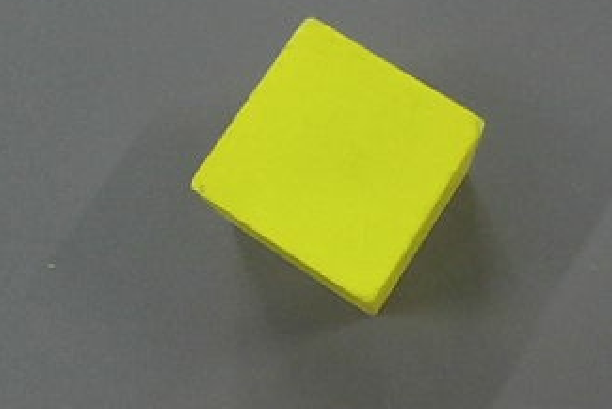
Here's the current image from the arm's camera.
The width of the yellow block near (x=339, y=164) is 51 mm.
